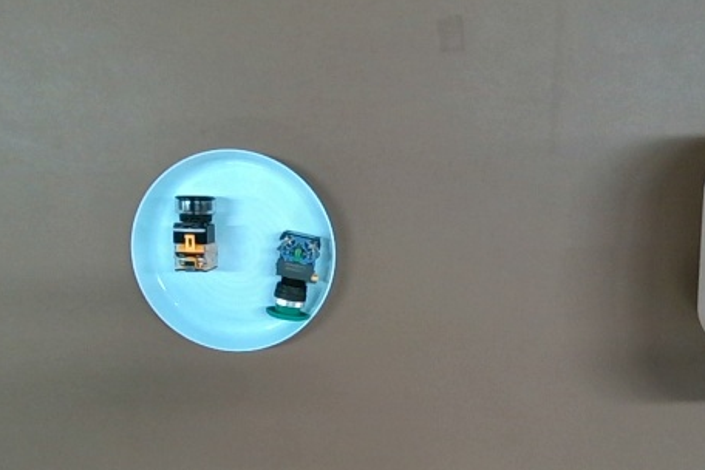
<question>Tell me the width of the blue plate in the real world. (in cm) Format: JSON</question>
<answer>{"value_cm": 18.3}</answer>
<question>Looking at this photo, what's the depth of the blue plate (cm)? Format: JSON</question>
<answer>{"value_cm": 56.3}</answer>
